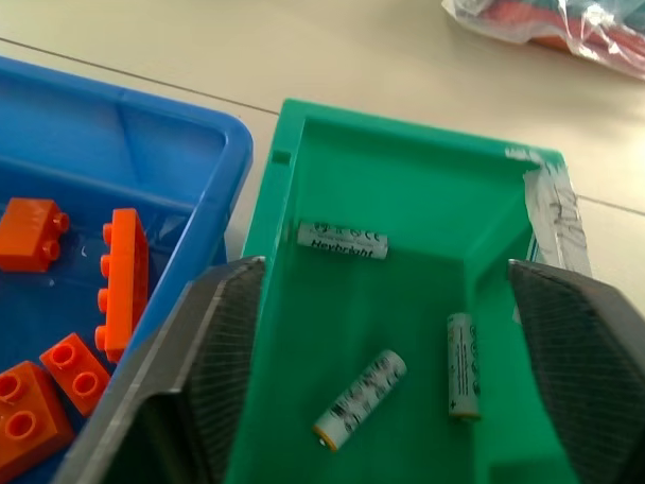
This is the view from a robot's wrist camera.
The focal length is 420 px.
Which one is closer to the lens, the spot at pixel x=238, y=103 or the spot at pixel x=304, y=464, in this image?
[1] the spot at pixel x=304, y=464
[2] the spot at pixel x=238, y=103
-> 1
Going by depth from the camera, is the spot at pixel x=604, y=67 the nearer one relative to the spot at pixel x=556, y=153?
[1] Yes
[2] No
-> 2
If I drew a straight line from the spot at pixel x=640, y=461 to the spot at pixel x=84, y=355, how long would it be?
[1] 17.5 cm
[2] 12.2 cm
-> 1
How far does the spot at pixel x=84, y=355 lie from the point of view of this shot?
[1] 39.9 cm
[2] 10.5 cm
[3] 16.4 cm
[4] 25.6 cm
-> 3
